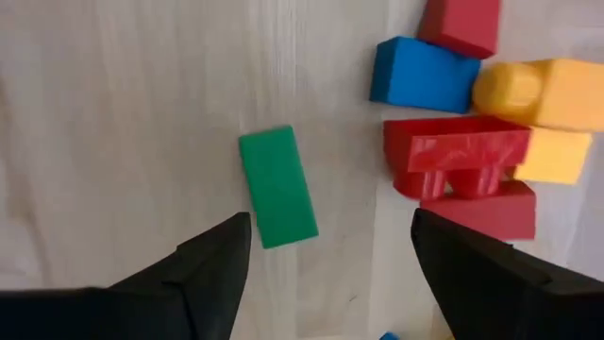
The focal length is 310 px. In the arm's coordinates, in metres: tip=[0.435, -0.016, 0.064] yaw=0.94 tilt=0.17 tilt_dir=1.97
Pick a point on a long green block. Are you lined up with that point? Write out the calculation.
Long green block: pixel (276, 185)
Where the gripper would land: (310, 179)
Offset right in the picture: about -0.020 m
Offset up in the picture: about 0.002 m
Picture right, in the arm's axes = (cos(yaw), sin(yaw)) = (cos(0.94), sin(0.94)) = (0.590, 0.808)
Picture up, in the arm's axes = (-sin(yaw), cos(yaw)) = (-0.808, 0.590)
Move = offset right * picture right + offset up * picture up = -0.020 * (0.590, 0.808) + 0.002 * (-0.808, 0.590) = (-0.013, -0.015) m
Goal = tip + move = (0.435, -0.016) + (-0.013, -0.015) = (0.422, -0.031) m
Length of the move = sqrt((-0.013)^2 + (-0.015)^2) = 0.01985 m
Lined up (within 0.02 m)? 0.01985 < 0.02, so yes
